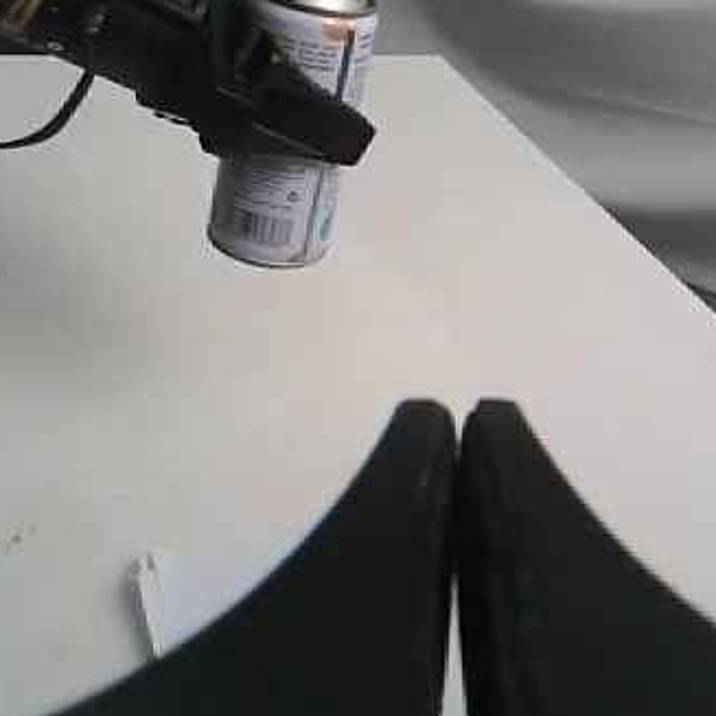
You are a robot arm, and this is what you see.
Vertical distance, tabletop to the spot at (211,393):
0.000 meters
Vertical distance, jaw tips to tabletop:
0.365 meters
